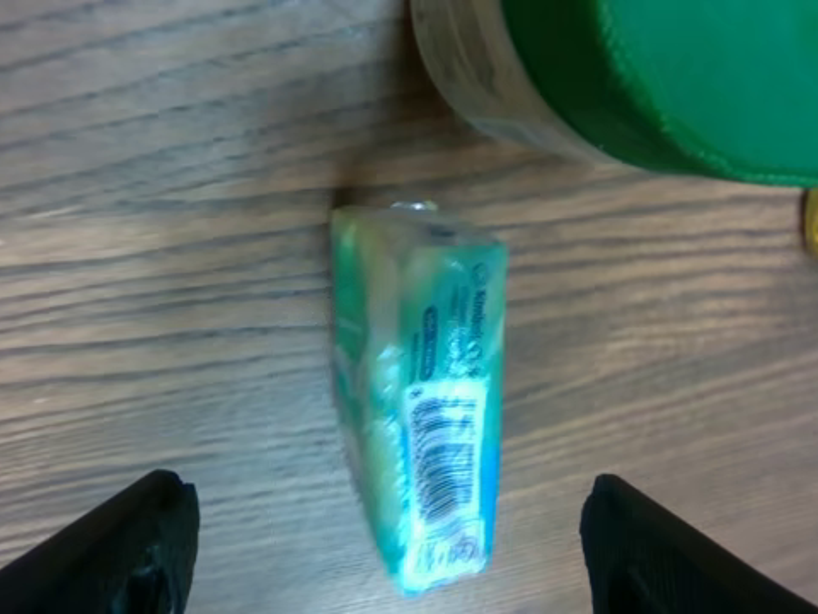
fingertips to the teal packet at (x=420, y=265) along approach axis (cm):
1.9
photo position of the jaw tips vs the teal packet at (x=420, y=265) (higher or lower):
lower
